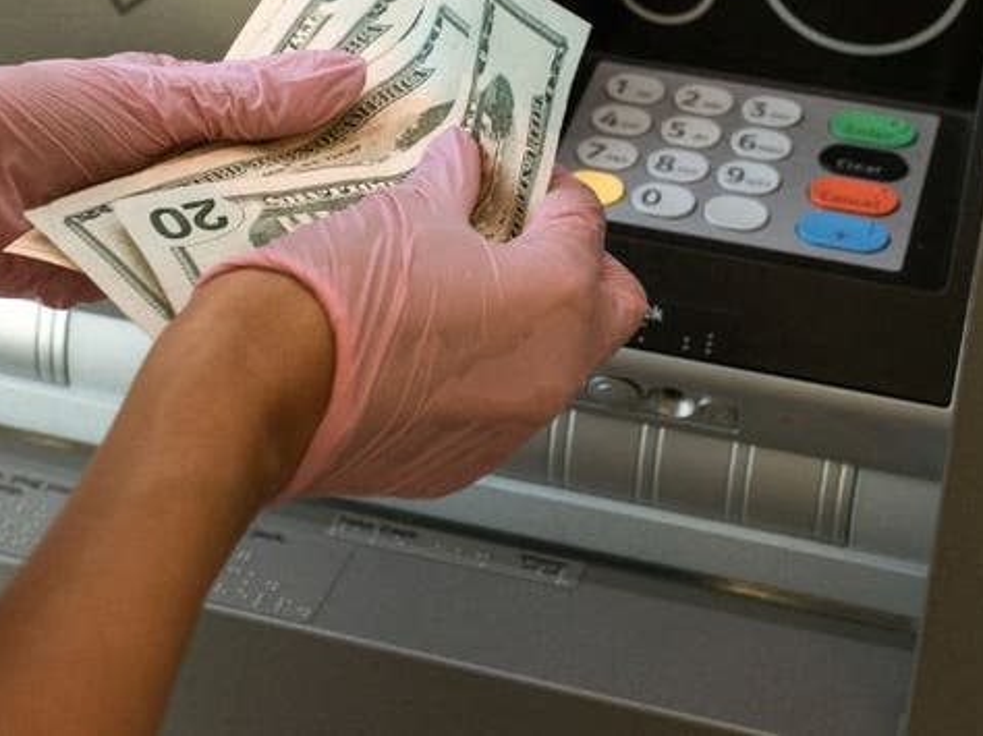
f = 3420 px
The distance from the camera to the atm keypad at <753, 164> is 104.5 cm.
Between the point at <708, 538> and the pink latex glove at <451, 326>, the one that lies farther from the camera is the point at <708, 538>.
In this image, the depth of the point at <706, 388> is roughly 102.1 cm.
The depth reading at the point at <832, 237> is 101.7 cm.
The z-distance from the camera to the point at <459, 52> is 102.7 cm.
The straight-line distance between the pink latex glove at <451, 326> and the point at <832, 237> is 15.4 cm.
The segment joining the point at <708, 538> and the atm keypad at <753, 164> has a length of 11.9 cm.
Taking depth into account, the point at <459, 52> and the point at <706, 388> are 12.5 cm apart.
